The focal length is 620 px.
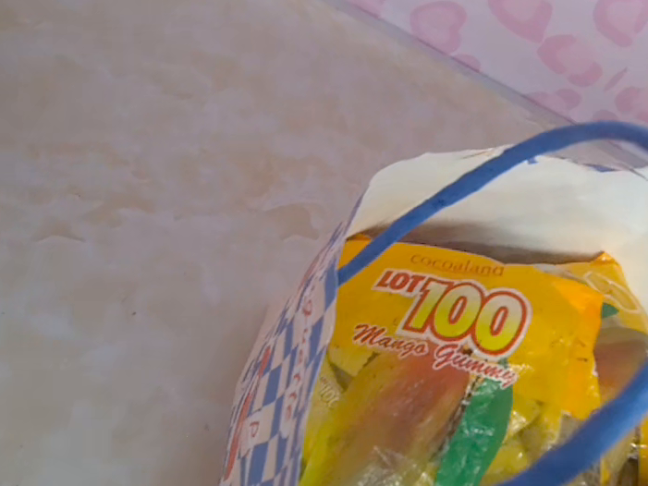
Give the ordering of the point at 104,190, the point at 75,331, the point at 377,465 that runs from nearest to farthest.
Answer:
the point at 377,465, the point at 75,331, the point at 104,190

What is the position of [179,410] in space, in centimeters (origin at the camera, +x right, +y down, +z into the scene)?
(-8.0, 9.4, 41.4)

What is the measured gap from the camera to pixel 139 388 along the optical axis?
41.3 cm

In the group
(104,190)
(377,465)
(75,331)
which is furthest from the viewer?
(104,190)

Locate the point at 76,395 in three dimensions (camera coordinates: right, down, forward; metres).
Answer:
(-0.133, 0.080, 0.404)

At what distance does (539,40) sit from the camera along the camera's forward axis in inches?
23.73

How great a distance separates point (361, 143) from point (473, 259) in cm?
27.5

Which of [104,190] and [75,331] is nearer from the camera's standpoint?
[75,331]

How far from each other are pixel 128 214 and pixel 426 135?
255mm

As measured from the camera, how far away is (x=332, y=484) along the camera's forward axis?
0.24m

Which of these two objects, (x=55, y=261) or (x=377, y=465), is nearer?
(x=377, y=465)

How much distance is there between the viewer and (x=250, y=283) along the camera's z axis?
46.0cm

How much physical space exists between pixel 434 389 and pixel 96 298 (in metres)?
0.26

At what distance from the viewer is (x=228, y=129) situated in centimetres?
50.7

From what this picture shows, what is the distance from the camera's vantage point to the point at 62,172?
457 mm

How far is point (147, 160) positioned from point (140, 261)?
0.07 meters

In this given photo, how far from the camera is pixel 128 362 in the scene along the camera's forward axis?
41.8 cm

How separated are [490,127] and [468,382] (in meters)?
0.40

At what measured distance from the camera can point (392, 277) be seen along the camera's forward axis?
11.02 inches

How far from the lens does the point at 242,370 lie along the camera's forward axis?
432 millimetres

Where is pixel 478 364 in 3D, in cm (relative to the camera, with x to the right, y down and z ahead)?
(6.3, 4.6, 24.6)

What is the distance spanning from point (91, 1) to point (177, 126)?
11.4cm
